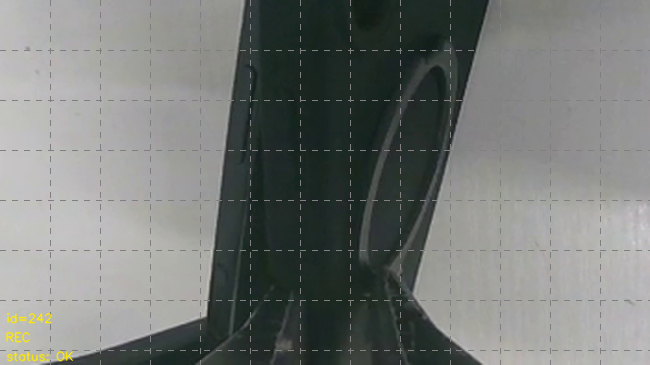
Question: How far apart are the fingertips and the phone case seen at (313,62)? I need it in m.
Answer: 0.05

